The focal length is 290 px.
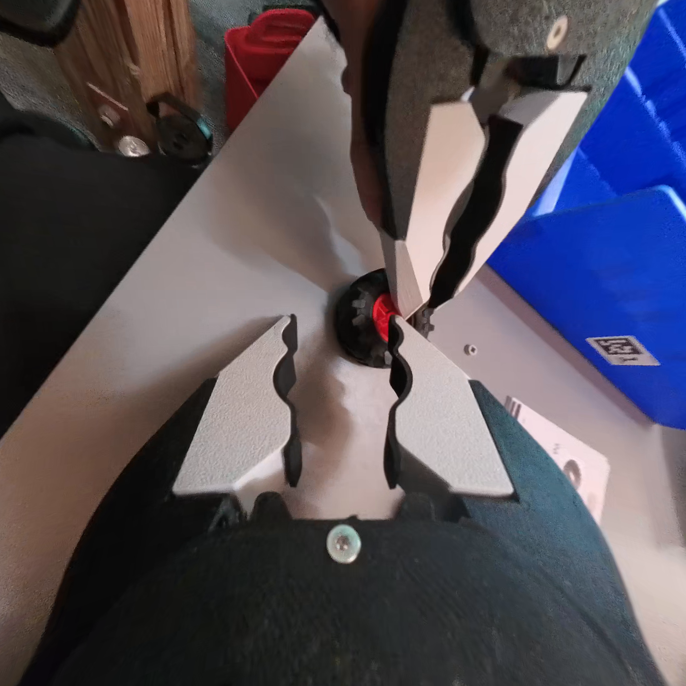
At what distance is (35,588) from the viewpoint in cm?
11.2

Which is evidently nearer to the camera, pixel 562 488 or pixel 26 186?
pixel 562 488

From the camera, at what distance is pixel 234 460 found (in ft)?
0.219

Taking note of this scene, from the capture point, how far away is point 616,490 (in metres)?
0.256

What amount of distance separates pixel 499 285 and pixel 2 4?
0.351 m

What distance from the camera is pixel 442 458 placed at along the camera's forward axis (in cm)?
6.8

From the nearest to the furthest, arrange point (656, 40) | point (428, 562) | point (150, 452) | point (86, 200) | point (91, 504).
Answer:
point (428, 562), point (150, 452), point (91, 504), point (86, 200), point (656, 40)

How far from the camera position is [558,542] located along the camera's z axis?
0.053 m

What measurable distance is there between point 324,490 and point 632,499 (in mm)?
301

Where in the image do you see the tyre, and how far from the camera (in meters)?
(352, 308), 0.157 meters

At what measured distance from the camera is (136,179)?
20.9 centimetres

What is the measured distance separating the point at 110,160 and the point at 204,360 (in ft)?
0.618

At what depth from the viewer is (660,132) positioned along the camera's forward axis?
25.0cm

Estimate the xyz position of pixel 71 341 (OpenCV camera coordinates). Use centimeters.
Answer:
(-14.5, -0.1, 15.4)

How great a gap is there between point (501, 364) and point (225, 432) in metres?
0.210

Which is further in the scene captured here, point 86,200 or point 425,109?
point 86,200

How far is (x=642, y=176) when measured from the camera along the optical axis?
280mm

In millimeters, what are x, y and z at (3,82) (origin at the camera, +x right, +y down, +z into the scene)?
(-808, -620, 684)
